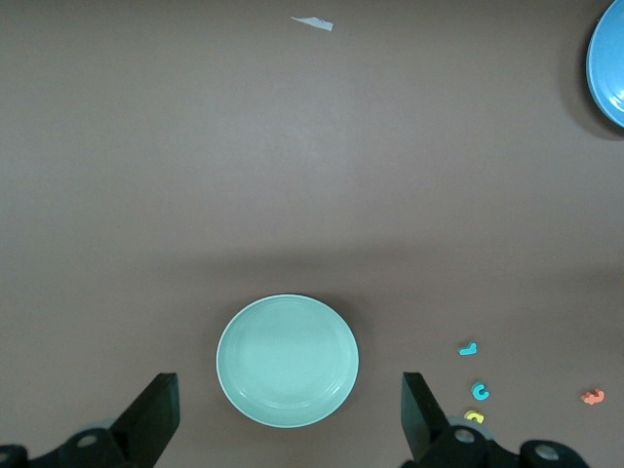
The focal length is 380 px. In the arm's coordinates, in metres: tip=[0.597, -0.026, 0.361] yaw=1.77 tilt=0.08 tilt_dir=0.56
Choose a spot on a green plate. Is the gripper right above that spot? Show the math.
Green plate: at (287, 351)
Spot straight below the gripper: (300, 240)
Gap right in the picture ~ -0.022 m
Gap up in the picture ~ -0.162 m
Picture right, in the arm's axes = (cos(yaw), sin(yaw)) = (cos(1.77), sin(1.77)) = (-0.198, 0.980)
Picture up, in the arm's axes = (-sin(yaw), cos(yaw)) = (-0.980, -0.198)
Move = gap right * picture right + gap up * picture up = -0.022 * (-0.198, 0.980) + (-0.162) * (-0.980, -0.198) = (0.163, 0.011) m
Goal = tip + move = (0.597, -0.026) + (0.163, 0.011) = (0.760, -0.015) m
Distance to move = sqrt(0.163**2 + 0.011**2) = 0.163 m
Lined up (within 0.02 m)? 0.163 >= 0.02, so no
